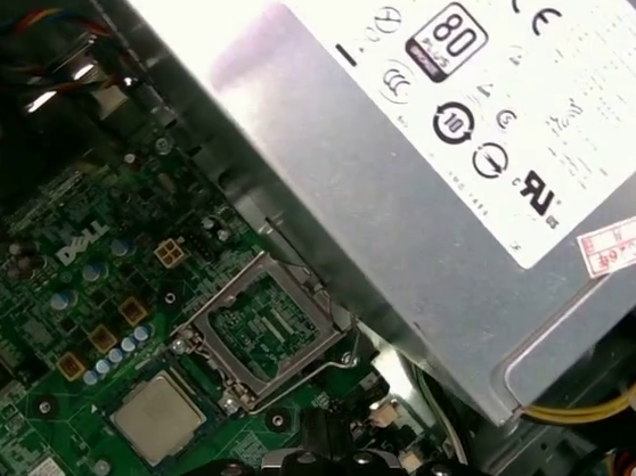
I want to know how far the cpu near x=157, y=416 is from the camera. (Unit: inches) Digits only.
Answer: 7.9
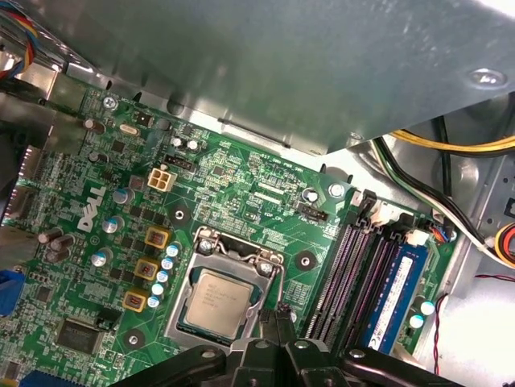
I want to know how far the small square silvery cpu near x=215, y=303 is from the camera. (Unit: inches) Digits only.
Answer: 6.9
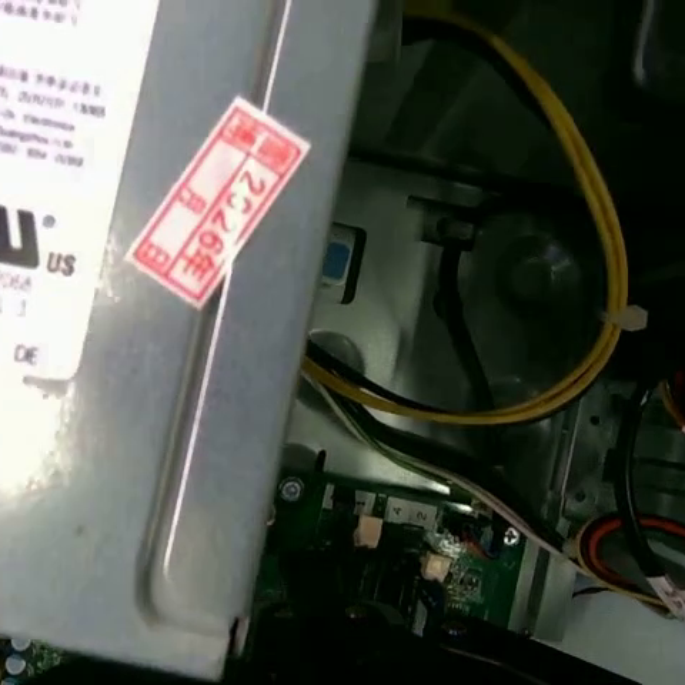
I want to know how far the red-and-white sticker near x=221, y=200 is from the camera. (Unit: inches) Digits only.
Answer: 1.7
